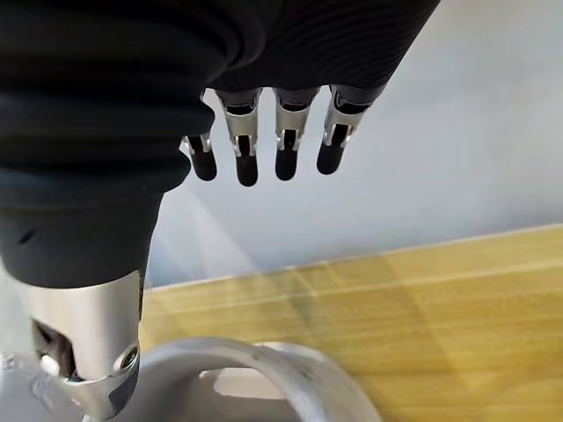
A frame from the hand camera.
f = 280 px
the surface at x=264, y=42 → the surface at x=52, y=337 length (mm) ... 83
3D distance between the surface at x=14, y=63 and the surface at x=537, y=362 (mm) ... 266
more distant: the surface at x=135, y=306 or the surface at x=14, y=63 ... surface at x=135, y=306
3D distance between the surface at x=323, y=47 and the surface at x=135, y=306 (mm) ... 80
the surface at x=264, y=42 or the surface at x=537, y=362 in front ... surface at x=264, y=42
